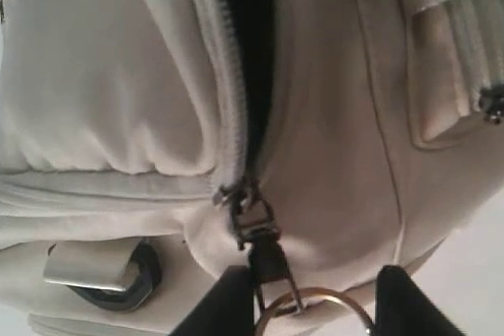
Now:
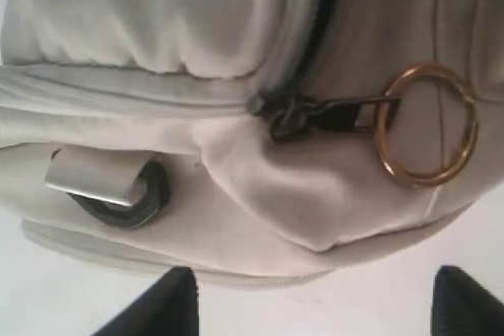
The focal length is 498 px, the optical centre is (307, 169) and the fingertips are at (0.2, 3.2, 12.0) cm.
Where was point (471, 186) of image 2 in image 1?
[433, 228]
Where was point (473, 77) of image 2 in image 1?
[415, 132]
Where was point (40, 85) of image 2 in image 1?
[29, 194]
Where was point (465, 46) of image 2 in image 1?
[404, 104]
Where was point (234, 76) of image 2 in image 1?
[196, 174]
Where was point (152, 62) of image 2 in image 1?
[126, 165]
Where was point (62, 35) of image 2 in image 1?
[43, 147]
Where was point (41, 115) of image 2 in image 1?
[33, 219]
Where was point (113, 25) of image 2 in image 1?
[87, 137]
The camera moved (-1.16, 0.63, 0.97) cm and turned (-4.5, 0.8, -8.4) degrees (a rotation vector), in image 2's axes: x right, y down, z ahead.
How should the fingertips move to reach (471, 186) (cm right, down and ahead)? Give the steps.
In image 1: (433, 228)
Lens distortion: small
Corrected for the turn = (433, 228) rotated by (4.5, -0.8, 8.4) degrees = (418, 206)
Shift in x = 418 − 471 = -53 px
Pixels from centre = 418 − 307 = 111 px
Depth = (focal length × move right − pixels from centre × move ahead) ÷ shift = (498 × (-1.16) − 111 × 0.97) ÷ (-53) = (-577.68 − 107.67) ÷ (-53) = -685.35 ÷ (-53) = 12.9 cm
Right of the camera = (x − centre x) × depth ÷ focal length = (471 − 307) × 12.9 ÷ 498 = 4.2 cm
Down from the camera = (y − centre y) × depth ÷ focal length = (186 − 169) × 12.9 ÷ 498 = 0.4 cm
From the fingertips = (right, down, depth) − fingertips = (4.2, 0.4, 12.9) − (0.2, 3.2, 12.0) = (4.0, -2.8, 0.9) cm
Is that point where the fingertips would close? no
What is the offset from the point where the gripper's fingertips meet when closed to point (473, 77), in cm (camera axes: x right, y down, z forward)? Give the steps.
In image 1: (415, 132)
Lens distortion: small
Corrected for the turn = (415, 132) rotated by (4.5, -0.8, 8.4) degrees = (416, 108)
Shift in x = 416 − 473 = -57 px
Pixels from centre = 416 − 307 = 109 px
Depth = (focal length × move right − pixels from centre × move ahead) ÷ shift = (498 × (-1.16) − 109 × 0.97) ÷ (-57) = (-577.68 − 105.73) ÷ (-57) = -683.41 ÷ (-57) = 12.0 cm
Right of the camera = (x − centre x) × depth ÷ focal length = (473 − 307) × 12.0 ÷ 498 = 4.0 cm
Down from the camera = (y − centre y) × depth ÷ focal length = (77 − 169) × 12.0 ÷ 498 = -2.2 cm
From the fingertips = (right, down, depth) − fingertips = (4.0, -2.2, 12.0) − (0.2, 3.2, 12.0) = (3.8, -5.4, 0.0) cm
Is that point where the fingertips would close? no
